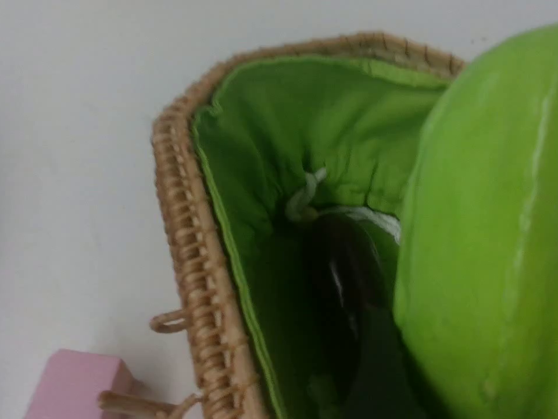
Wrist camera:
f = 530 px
The 3D distance between the dark purple eggplant located at (342, 274) and the surface at (204, 135) comes to 108 millimetres.
A string stretched from the surface at (80, 391) to the surface at (350, 143) would measure 202 millimetres.
Along the camera's viewing axis, the surface at (350, 143) is 315 millimetres out.
The scene depth at the surface at (210, 395) is 188 millimetres.
Measured point to point, the surface at (210, 395) and the surface at (86, 376) are 131 millimetres apart.
